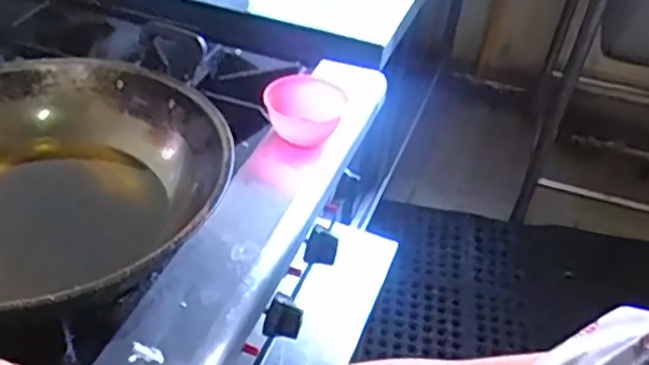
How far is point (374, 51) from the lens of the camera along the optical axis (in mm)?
1109

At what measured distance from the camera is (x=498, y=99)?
239.8 cm

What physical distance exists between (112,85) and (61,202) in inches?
6.47

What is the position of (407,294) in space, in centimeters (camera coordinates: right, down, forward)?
(20.8, 28.3, 176.8)

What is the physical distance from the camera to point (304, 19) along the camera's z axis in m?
1.70

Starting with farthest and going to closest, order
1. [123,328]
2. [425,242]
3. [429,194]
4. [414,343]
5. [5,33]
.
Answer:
1. [429,194]
2. [425,242]
3. [414,343]
4. [5,33]
5. [123,328]

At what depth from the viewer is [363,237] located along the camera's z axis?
1.23m

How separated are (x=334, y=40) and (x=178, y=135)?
0.41m

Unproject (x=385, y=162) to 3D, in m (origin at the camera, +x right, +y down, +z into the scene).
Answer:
(0.137, -0.044, 1.604)

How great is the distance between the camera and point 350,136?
41.06 inches

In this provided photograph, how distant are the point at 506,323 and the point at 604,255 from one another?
0.35m

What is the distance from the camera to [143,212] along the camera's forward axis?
0.72 metres

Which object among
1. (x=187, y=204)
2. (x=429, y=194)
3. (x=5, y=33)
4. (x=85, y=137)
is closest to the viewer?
(x=187, y=204)

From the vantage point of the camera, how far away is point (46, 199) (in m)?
0.70

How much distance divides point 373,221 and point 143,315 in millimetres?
1287

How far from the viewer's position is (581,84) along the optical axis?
2.07 m

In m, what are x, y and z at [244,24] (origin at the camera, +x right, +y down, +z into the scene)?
(-0.131, -0.257, 1.148)

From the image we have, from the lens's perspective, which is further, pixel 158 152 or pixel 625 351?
pixel 158 152

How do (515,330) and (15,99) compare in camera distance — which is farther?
(515,330)

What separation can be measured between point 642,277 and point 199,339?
63.55 inches

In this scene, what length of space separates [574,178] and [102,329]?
1.88 meters

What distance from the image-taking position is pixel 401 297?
1.75 meters

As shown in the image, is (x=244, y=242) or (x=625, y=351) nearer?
(x=625, y=351)
